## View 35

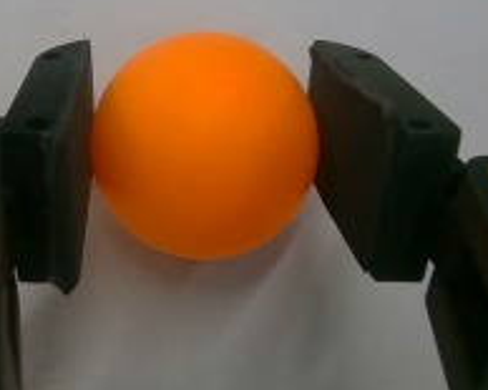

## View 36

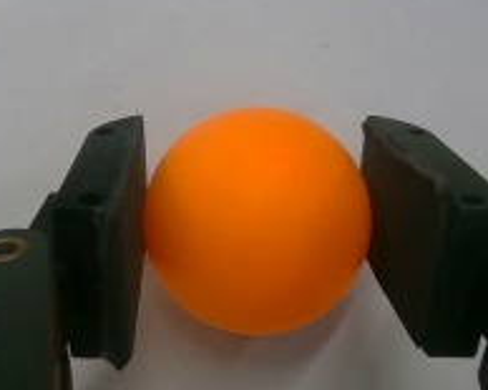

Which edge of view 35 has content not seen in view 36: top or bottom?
Bottom.
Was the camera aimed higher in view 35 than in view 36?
No.
